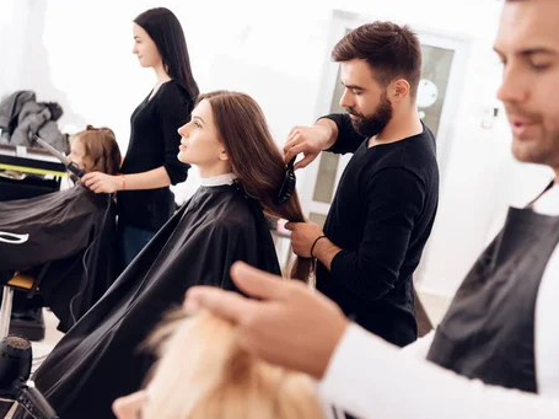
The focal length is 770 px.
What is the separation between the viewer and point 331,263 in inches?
75.3

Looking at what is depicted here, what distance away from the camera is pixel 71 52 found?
6.21 meters

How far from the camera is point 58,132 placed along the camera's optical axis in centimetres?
576

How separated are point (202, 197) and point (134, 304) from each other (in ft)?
1.38

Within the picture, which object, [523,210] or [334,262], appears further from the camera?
[334,262]

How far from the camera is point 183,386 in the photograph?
0.86 metres

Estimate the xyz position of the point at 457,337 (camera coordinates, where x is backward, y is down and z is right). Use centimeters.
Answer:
(-97, 16, 22)

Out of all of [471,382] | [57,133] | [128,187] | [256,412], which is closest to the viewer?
[471,382]

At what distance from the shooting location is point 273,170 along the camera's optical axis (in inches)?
90.0

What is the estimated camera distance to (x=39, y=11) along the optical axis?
6140mm

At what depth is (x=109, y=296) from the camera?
88.8 inches

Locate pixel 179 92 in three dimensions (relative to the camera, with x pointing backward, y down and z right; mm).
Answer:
(-3022, -455, -388)

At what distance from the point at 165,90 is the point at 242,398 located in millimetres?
2310

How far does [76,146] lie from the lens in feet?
11.6

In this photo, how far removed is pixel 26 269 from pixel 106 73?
3371 millimetres

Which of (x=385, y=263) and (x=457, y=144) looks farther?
(x=457, y=144)

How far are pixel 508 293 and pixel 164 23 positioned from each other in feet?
8.08

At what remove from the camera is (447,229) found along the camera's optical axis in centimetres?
657

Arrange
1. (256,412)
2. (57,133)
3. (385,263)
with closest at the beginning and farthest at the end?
(256,412)
(385,263)
(57,133)

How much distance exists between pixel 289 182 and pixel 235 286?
377mm

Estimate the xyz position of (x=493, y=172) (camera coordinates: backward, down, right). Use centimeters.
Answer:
(-652, -31, 182)

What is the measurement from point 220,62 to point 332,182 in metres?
1.40

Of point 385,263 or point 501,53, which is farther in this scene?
point 385,263
